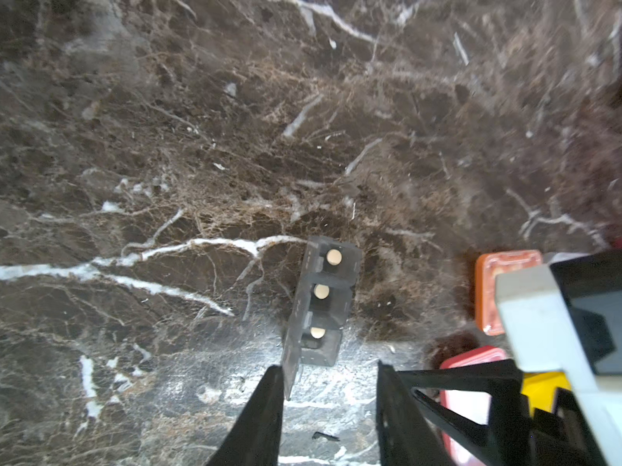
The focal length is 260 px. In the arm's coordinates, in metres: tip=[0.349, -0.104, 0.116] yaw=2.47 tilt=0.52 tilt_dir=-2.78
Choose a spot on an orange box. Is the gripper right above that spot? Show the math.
Orange box: at (499, 263)
Going straight down, the gripper lands at: (289, 300)
Offset right in the image ~ 0.184 m
Offset up in the image ~ 0.020 m
Image right, in the arm's axes = (cos(yaw), sin(yaw)) = (cos(2.47), sin(2.47)) = (-0.783, 0.622)
Image up, in the arm's axes = (-sin(yaw), cos(yaw)) = (-0.622, -0.783)
Move = offset right * image right + offset up * image up = 0.184 * (-0.783, 0.622) + 0.020 * (-0.622, -0.783) = (-0.157, 0.099) m
New position = tip + move = (0.349, -0.104) + (-0.157, 0.099) = (0.192, -0.005) m
Distance to move = sqrt((-0.157)**2 + 0.099**2) = 0.186 m
Lined up (within 0.02 m)? 0.186 >= 0.02, so no
